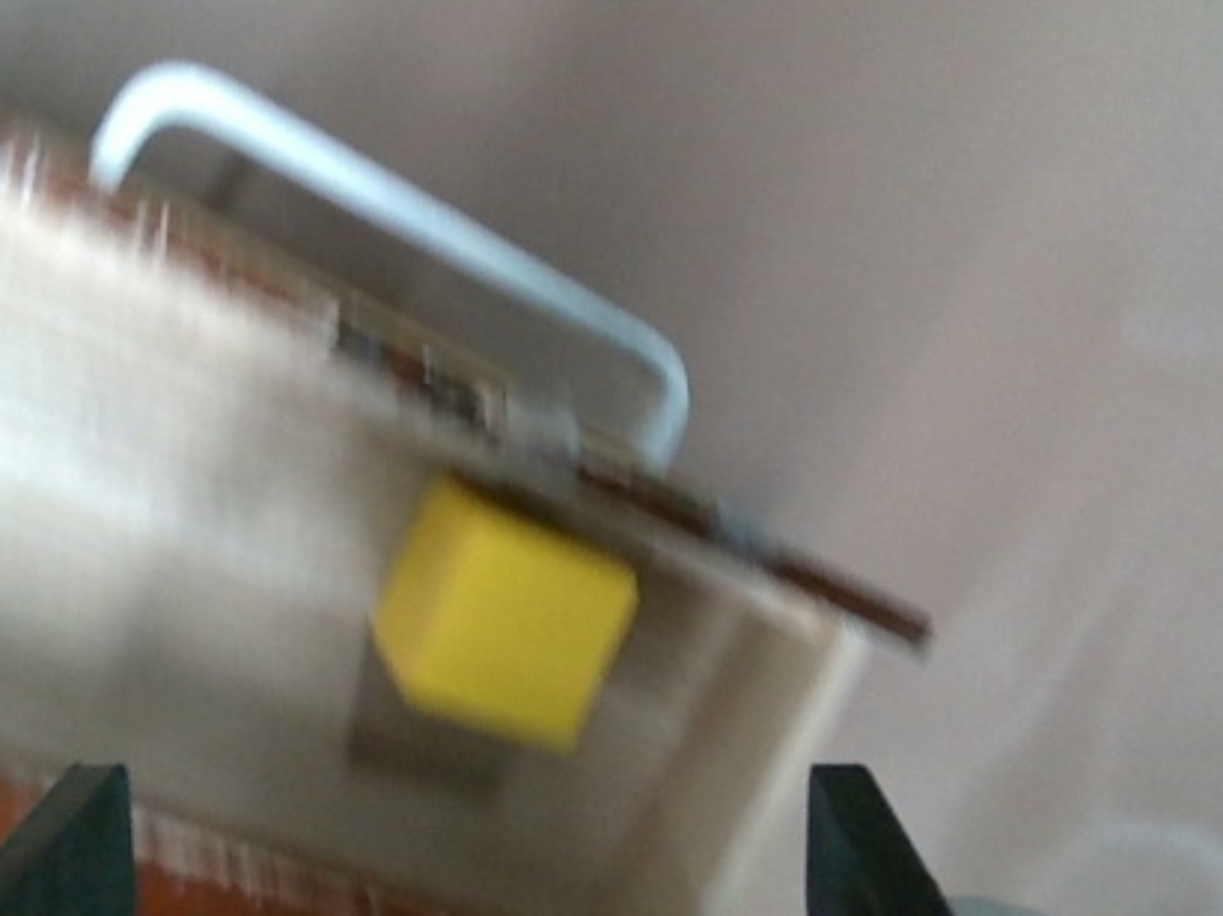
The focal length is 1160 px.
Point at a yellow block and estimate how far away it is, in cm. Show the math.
Position in the image: (504, 614)
Edge pixels: (391, 574), (604, 674)
Size in the image = sqrt((604 - 391)^2 + (674 - 574)^2) = 235 px
Real size: about 7.2 cm
Distance = focal length * real size / size in the image = 1160 * 7.2 / 235 = 35.5 cm
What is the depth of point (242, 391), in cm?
34.2
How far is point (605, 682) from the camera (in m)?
0.39
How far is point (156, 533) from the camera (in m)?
0.34
